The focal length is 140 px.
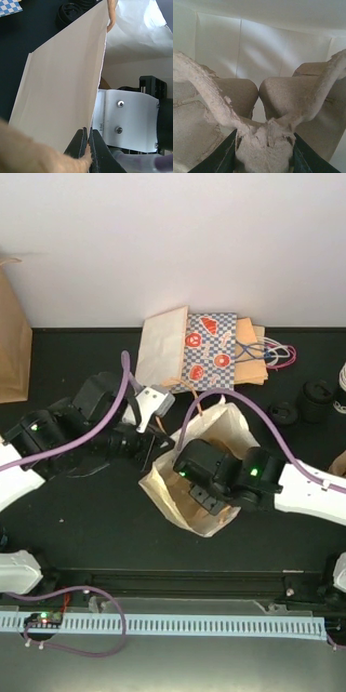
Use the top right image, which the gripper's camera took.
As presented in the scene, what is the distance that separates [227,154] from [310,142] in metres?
0.085

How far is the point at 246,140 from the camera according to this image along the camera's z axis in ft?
0.224

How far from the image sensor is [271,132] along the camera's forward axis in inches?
2.62

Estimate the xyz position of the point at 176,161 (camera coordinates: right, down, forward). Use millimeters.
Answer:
(-67, 60, 113)

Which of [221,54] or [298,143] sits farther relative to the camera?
[221,54]

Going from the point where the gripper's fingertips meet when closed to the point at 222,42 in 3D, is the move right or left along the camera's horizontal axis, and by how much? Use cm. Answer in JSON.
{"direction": "left", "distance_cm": 6.6}

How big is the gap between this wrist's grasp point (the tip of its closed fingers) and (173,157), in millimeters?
79

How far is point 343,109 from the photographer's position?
120 mm

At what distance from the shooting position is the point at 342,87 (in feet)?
0.376

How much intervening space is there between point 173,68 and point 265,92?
0.059 metres

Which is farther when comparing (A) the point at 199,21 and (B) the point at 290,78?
(A) the point at 199,21

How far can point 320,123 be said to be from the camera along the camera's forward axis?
12.0 cm

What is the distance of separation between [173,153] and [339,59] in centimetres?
14.2

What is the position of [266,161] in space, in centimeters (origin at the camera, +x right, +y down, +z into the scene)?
(0.3, 3.5, 6.5)

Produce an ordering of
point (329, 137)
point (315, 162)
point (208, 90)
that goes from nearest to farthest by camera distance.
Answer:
1. point (315, 162)
2. point (208, 90)
3. point (329, 137)

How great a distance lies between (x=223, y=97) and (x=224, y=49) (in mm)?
192

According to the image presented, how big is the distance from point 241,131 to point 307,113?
3.5 centimetres

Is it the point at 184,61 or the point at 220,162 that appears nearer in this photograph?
the point at 220,162

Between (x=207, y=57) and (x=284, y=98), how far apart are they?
20.1 centimetres

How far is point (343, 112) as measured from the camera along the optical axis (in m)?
0.120

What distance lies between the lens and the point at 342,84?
0.373 feet

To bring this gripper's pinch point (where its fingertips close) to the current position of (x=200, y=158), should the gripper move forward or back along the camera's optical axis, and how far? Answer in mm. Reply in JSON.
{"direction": "forward", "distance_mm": 21}

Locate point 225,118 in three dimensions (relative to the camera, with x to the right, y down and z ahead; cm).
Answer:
(-1.8, 1.7, 7.3)

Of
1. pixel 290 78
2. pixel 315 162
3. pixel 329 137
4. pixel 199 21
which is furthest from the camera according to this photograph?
pixel 199 21

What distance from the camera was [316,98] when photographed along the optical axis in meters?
0.074

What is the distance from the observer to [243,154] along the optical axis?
2.70 inches

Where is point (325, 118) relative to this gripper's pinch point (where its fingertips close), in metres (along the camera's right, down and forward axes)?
(0.054, -0.006, 0.027)
